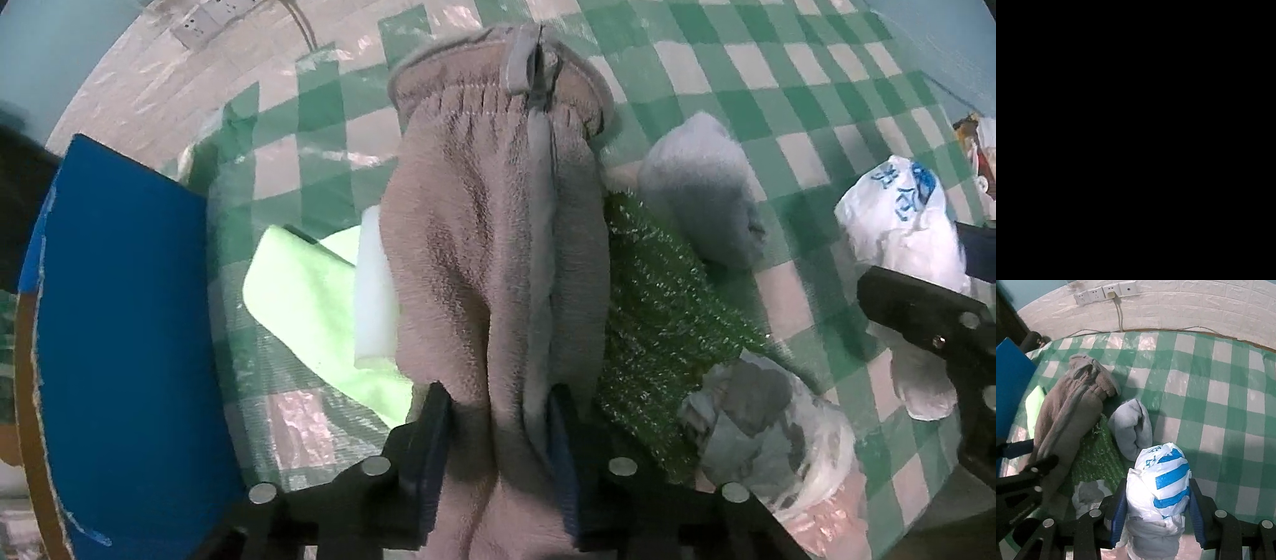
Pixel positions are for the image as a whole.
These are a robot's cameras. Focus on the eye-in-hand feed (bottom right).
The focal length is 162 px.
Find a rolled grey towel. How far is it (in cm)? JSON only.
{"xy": [1133, 428], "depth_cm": 16.2}
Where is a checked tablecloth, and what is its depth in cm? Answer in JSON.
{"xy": [1243, 419], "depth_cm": 19.4}
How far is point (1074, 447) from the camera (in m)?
0.175
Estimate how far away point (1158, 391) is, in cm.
21.1
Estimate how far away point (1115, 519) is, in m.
0.073
